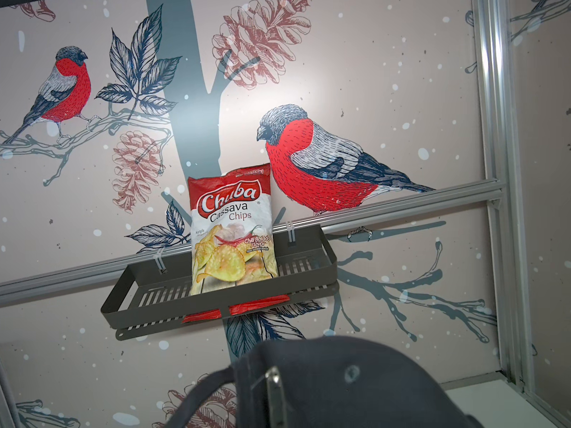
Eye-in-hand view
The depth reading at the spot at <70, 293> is 51.8 cm.
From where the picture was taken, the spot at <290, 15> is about 49.8 cm away.
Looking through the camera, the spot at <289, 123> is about 53.1 cm away.
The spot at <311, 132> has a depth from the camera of 53.9 cm.
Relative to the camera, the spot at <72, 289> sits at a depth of 51.8 cm.
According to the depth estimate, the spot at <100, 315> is 53.7 cm from the camera.
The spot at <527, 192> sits 52.7 cm from the camera.
